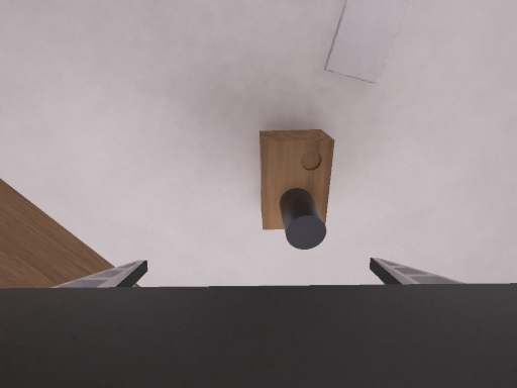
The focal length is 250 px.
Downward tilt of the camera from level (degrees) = 65
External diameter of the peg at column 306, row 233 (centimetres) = 3
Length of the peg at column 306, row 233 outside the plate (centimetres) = 5
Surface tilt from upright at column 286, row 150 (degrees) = 90
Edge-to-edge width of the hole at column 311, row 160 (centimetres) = 2
